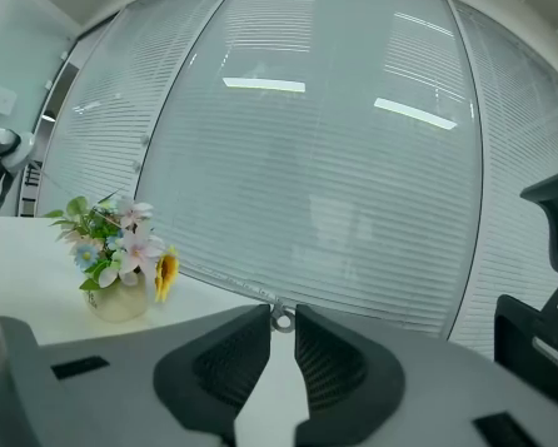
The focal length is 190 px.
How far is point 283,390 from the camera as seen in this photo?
0.683 ft

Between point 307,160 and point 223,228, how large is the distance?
0.292 meters

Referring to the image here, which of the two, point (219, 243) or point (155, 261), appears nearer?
point (155, 261)

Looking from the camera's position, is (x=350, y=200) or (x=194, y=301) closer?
(x=194, y=301)

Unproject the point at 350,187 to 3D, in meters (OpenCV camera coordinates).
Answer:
(0.186, -0.093, 0.461)

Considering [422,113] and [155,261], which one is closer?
[155,261]

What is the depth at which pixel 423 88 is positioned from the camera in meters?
0.423

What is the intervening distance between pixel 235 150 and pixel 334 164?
279 mm

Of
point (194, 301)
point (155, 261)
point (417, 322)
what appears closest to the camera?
point (155, 261)

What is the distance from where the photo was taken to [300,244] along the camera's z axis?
0.479 metres

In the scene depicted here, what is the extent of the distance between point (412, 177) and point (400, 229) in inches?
5.82

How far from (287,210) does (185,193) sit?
1.015ft

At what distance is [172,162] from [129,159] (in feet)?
0.685

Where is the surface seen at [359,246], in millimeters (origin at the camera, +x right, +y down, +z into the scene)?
(206, 59, 456)

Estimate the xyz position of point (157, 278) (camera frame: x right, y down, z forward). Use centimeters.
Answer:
(-18.5, 8.5, 25.5)

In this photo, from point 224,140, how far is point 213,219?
233 mm

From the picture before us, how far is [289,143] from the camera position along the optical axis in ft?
1.599

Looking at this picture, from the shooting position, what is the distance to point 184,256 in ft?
1.727

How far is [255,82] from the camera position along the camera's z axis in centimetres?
50.7

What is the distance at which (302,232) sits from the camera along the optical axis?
47.9 cm

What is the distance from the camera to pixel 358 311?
1.488 feet

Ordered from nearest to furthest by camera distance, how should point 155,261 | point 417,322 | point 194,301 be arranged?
point 155,261 < point 194,301 < point 417,322

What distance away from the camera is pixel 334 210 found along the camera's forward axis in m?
0.467
